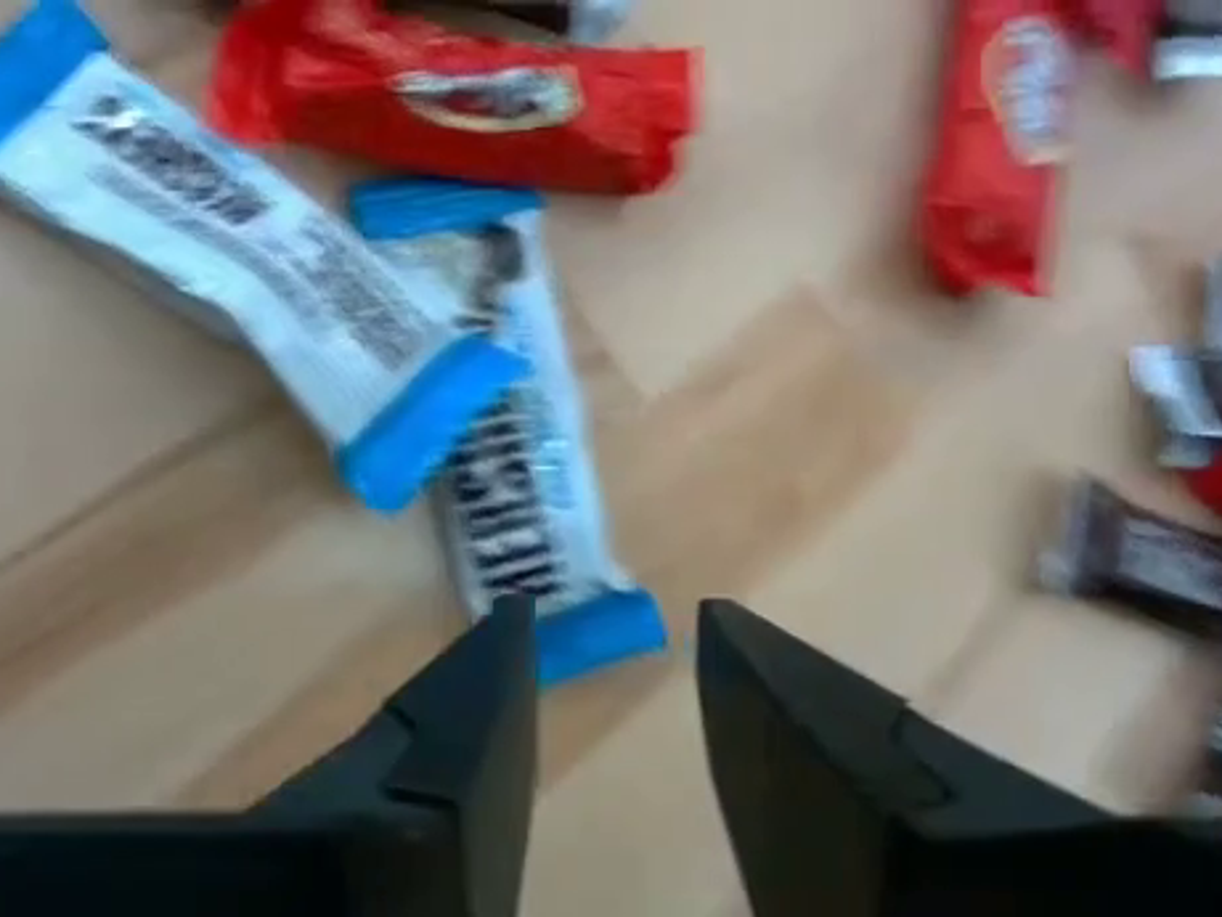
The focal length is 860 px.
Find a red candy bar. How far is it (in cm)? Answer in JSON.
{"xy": [992, 176], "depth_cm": 18.4}
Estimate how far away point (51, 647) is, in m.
0.13
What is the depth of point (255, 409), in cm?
14.3
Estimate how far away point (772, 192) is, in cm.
18.2
